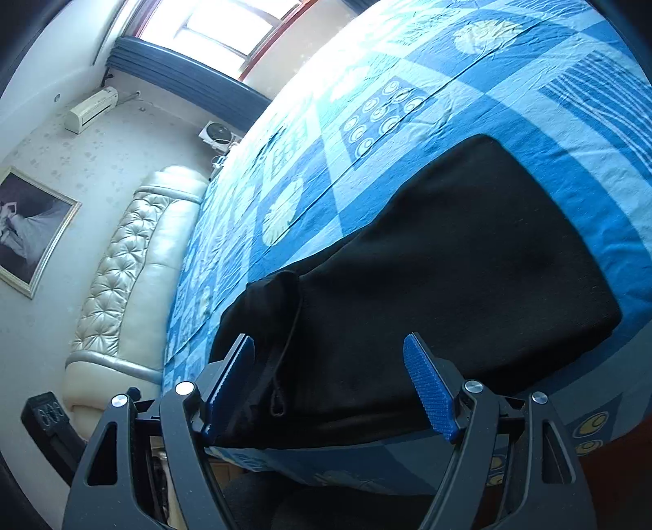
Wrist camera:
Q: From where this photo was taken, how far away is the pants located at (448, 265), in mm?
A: 130 mm
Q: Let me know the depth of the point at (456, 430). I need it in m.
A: 0.057 m
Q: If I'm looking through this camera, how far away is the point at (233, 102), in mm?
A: 2277 mm
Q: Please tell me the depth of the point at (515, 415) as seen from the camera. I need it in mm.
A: 55 mm
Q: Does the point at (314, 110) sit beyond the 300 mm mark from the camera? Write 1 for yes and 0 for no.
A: 1
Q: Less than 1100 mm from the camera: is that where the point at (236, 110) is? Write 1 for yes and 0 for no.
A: 0
